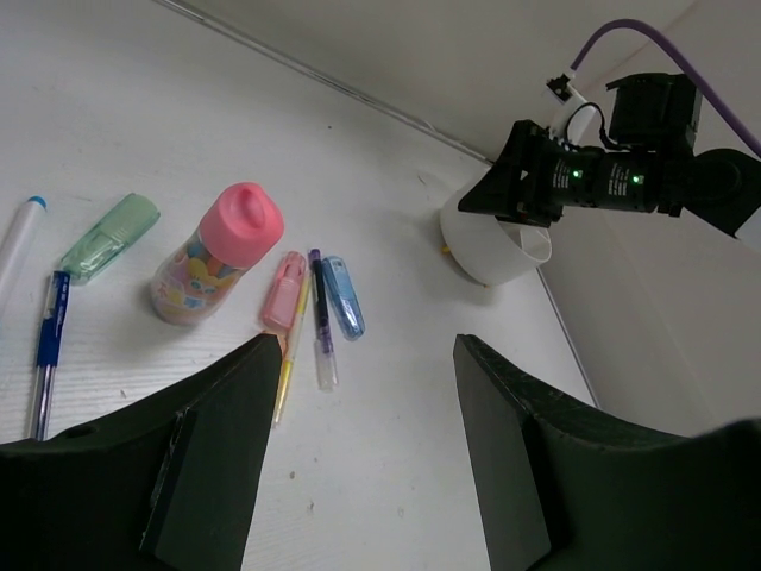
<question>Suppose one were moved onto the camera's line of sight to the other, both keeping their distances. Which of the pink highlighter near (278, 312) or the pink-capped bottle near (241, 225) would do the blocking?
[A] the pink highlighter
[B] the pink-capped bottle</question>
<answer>B</answer>
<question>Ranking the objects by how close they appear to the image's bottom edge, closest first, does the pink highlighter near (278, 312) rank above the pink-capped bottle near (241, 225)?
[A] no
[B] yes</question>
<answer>B</answer>
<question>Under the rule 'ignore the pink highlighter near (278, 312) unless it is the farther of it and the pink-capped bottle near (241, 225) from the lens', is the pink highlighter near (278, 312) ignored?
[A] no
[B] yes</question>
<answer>A</answer>
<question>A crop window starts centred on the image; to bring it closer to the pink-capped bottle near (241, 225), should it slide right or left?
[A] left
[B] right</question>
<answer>A</answer>
